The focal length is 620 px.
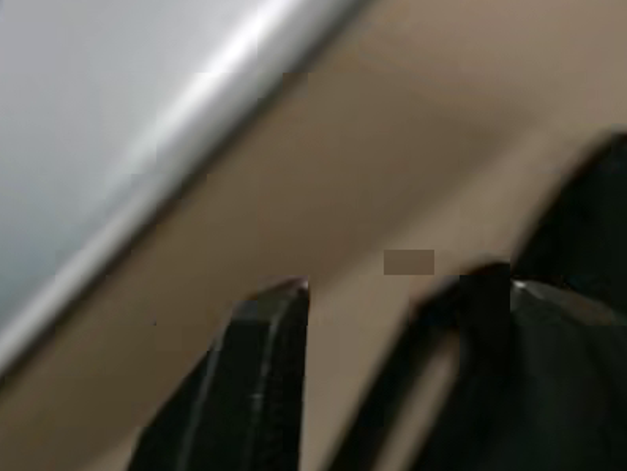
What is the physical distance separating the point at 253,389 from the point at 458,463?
149 millimetres

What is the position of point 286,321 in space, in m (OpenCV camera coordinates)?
(-0.003, 0.011, 0.081)

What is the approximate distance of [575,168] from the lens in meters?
0.269

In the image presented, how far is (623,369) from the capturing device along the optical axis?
0.068 m

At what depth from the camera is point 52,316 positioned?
16.1 cm

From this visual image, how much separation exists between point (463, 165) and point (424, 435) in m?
0.125

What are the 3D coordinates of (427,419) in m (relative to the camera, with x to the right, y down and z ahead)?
(0.039, 0.063, 0.208)

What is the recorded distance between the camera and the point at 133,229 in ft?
0.521

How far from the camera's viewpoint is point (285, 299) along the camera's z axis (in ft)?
0.284

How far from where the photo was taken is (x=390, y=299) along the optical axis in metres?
0.237

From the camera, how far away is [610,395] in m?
0.067

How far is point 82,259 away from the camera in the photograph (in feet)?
0.520

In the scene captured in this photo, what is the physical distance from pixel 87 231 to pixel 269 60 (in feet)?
0.204

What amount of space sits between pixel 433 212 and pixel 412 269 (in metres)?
0.031

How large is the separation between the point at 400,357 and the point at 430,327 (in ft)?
0.055

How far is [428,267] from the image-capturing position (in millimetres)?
244

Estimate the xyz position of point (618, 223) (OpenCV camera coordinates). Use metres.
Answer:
(0.122, -0.005, 0.240)

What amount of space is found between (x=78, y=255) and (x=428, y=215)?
0.148 meters
